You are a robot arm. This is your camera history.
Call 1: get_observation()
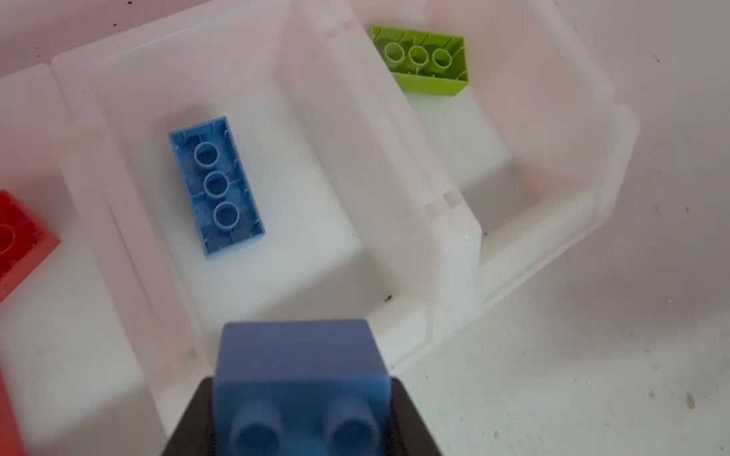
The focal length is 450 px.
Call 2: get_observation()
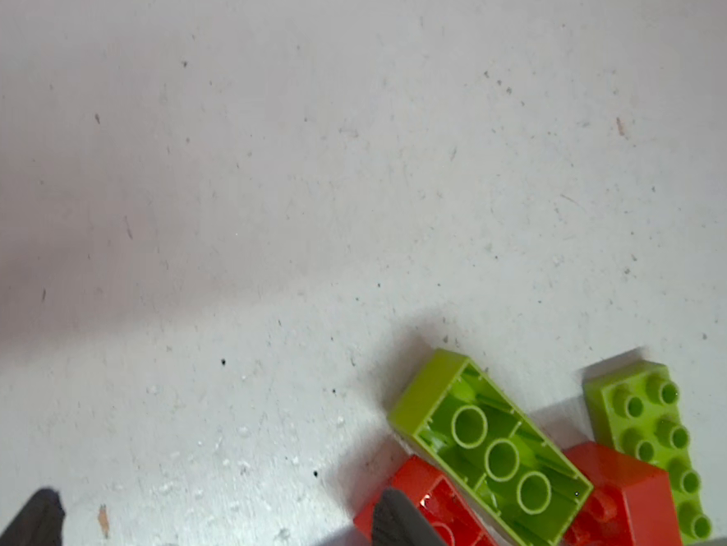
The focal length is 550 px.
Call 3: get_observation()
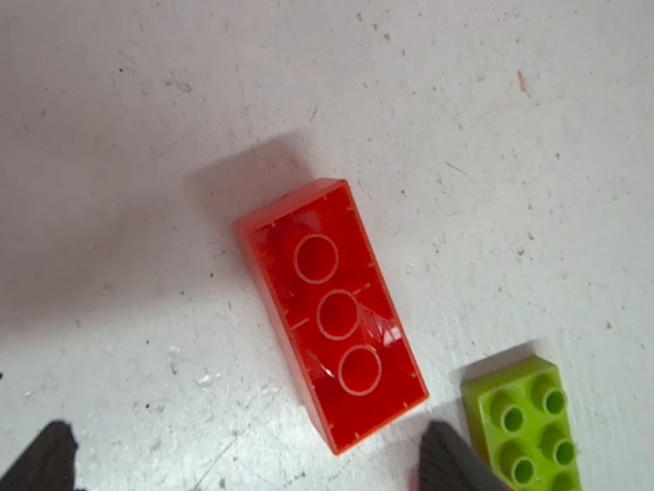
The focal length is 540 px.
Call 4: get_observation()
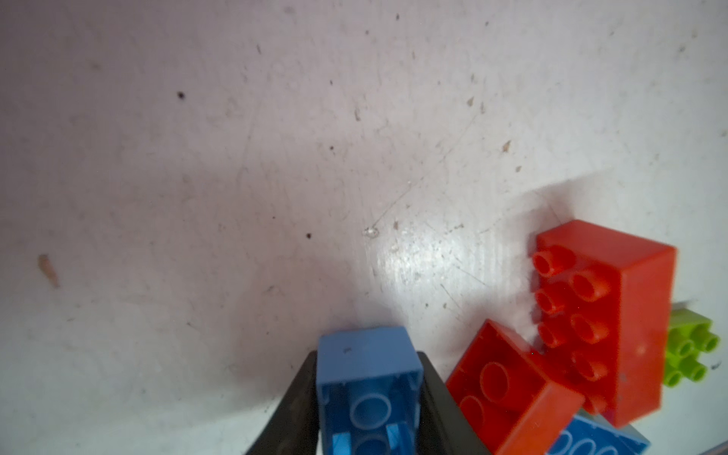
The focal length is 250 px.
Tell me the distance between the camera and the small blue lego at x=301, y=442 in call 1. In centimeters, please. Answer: Around 8 cm.
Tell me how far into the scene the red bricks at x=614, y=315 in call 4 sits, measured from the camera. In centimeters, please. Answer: I'd say 8 cm.
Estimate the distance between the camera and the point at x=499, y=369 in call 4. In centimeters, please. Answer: Approximately 9 cm.
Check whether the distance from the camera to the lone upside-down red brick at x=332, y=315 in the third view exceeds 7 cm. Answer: Yes.
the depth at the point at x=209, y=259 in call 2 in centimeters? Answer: Maybe 19 cm.
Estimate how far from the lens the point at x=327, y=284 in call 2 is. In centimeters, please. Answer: Estimated at 21 cm.
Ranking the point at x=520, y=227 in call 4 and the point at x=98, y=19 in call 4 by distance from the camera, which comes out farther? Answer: It's the point at x=520, y=227 in call 4.
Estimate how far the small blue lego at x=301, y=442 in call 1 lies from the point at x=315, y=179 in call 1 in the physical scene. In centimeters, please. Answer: About 19 cm.
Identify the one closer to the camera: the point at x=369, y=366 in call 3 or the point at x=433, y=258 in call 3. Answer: The point at x=369, y=366 in call 3 is nearer.
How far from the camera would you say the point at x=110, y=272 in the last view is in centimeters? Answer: The camera is 8 cm from the point at x=110, y=272 in the last view.
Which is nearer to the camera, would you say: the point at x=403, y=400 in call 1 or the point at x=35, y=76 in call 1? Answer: The point at x=403, y=400 in call 1 is the nearer one.
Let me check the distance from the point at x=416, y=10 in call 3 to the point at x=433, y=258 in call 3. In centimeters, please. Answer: Close to 8 cm.
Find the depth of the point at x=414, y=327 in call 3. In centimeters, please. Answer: I'd estimate 19 cm.
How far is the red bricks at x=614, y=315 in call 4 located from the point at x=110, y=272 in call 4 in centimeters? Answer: That's roughly 16 cm.
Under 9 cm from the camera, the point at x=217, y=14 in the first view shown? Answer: No.
